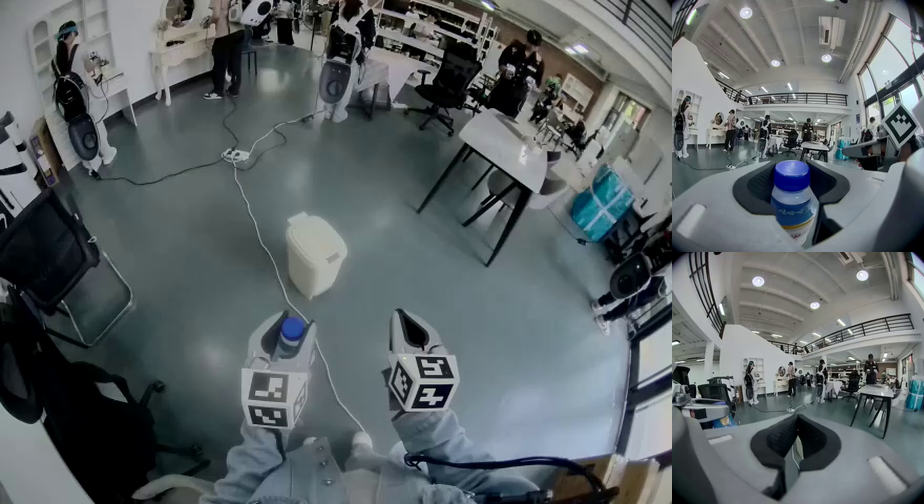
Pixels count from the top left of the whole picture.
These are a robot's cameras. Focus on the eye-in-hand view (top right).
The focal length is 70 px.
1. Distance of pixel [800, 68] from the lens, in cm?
495.8 centimetres
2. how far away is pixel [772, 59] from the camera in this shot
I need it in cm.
441.5 centimetres
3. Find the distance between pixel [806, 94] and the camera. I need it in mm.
4744 millimetres
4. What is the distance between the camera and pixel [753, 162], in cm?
185.9 centimetres
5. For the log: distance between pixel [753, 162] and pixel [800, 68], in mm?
6631 millimetres
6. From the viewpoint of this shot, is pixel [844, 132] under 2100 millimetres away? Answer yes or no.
No
